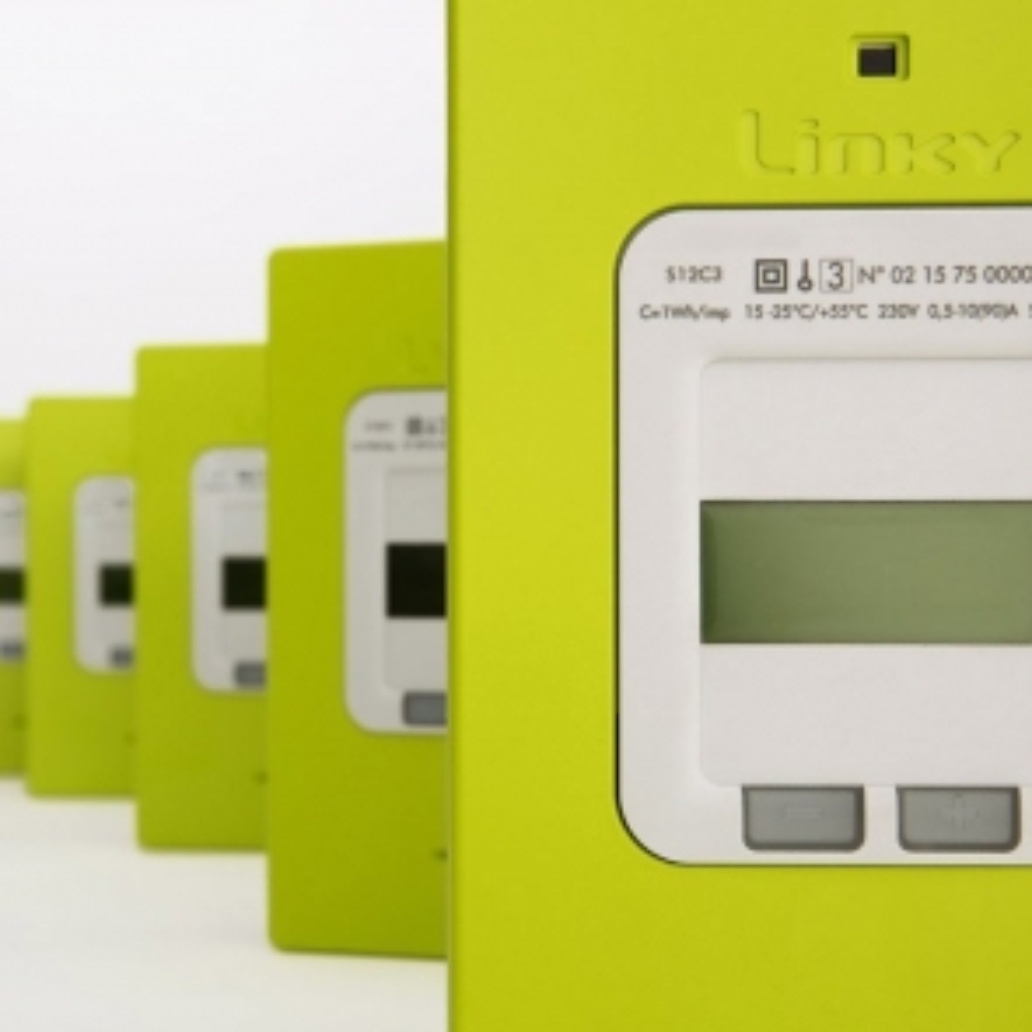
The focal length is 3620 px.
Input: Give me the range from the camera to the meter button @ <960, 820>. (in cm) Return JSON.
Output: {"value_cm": 51.5}
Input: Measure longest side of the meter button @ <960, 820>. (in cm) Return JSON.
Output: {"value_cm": 1.6}
